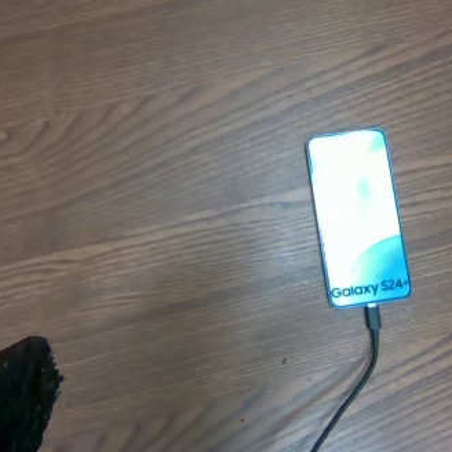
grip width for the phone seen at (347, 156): 7.5 centimeters.
